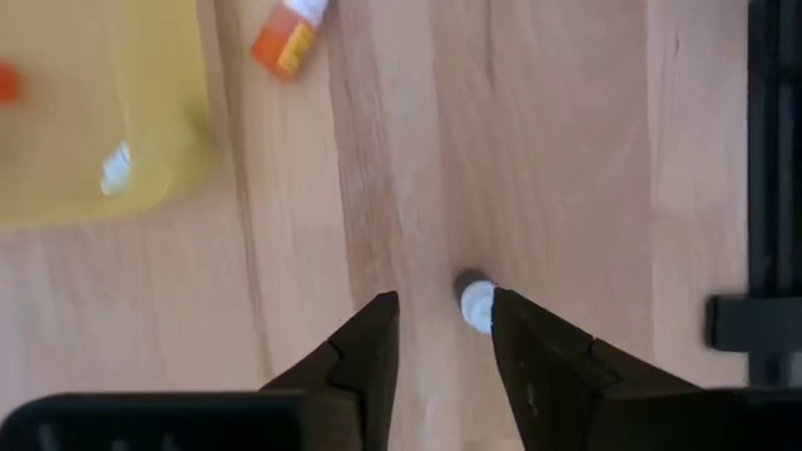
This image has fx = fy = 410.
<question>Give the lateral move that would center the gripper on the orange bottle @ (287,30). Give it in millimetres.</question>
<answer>left by 58</answer>
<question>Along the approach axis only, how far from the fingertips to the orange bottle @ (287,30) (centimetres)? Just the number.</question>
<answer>8.6</answer>
